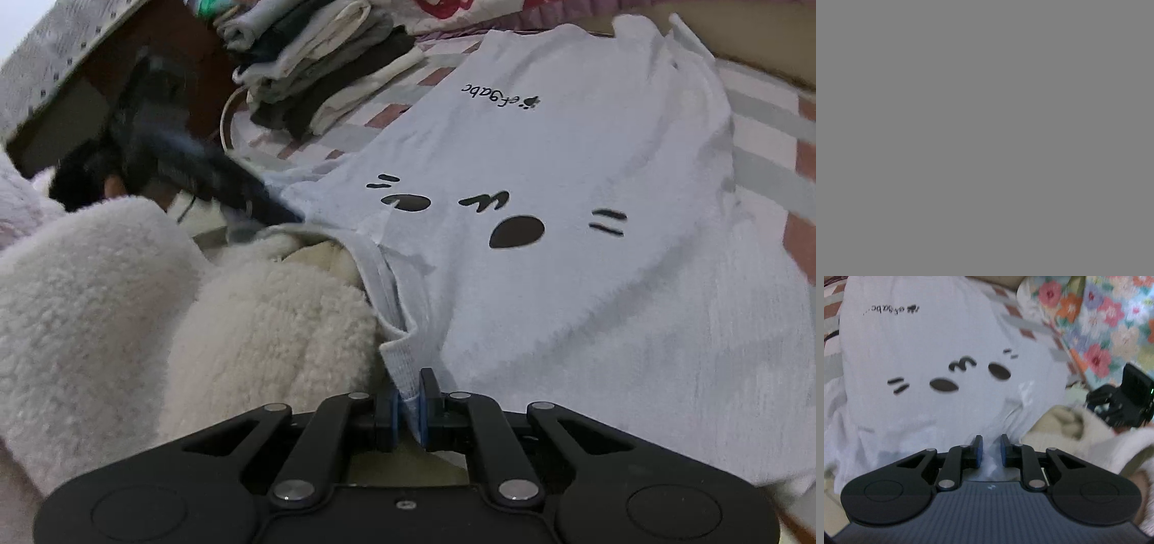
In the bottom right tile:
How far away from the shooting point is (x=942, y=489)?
5.7cm

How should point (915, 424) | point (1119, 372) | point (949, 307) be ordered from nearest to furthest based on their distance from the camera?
point (915, 424) → point (949, 307) → point (1119, 372)

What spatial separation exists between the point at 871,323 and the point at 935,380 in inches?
7.87

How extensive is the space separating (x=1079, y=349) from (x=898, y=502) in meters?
0.807

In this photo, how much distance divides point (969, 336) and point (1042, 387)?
223 millimetres

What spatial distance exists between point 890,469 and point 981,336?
0.349 m

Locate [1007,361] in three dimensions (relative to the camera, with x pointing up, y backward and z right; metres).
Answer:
(0.108, -0.361, 0.040)

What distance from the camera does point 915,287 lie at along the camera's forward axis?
30.5 centimetres

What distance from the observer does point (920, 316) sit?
0.280m

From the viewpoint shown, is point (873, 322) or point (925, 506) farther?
point (873, 322)

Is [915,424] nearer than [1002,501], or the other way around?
[1002,501]

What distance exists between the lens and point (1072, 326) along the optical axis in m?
0.640

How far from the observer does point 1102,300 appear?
1.555 ft

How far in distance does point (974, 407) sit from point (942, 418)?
6.0 cm

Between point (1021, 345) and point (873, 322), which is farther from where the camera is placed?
point (1021, 345)

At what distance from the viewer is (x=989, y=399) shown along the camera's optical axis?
0.955 ft

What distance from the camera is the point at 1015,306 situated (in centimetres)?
52.2

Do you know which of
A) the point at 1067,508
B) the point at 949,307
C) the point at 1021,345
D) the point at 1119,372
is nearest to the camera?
the point at 1067,508

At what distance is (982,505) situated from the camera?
4.9 centimetres

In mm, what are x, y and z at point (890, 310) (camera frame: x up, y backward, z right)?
(214, -244, -225)

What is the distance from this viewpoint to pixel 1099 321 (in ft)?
1.710

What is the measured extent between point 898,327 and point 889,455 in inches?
9.66

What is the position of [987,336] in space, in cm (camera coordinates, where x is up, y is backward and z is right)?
(17.1, -35.5, -0.8)
